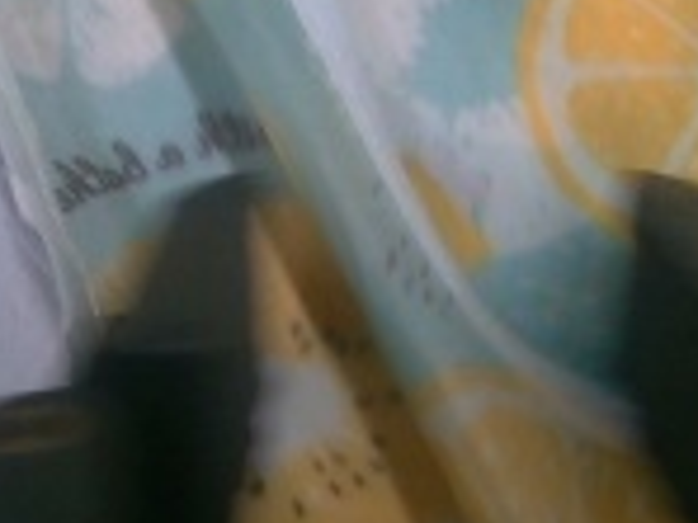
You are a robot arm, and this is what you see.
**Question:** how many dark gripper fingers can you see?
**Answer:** There are two dark gripper fingers in view.

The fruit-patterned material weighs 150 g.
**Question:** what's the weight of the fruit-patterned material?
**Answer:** 150 g

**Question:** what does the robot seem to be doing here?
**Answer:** It seems to be reaching in to grasp the fruit-patterned material.

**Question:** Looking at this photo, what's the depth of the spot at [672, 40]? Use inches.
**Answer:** 4.7 inches

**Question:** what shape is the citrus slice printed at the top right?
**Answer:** It's round, though the edge of the photo cuts it off.

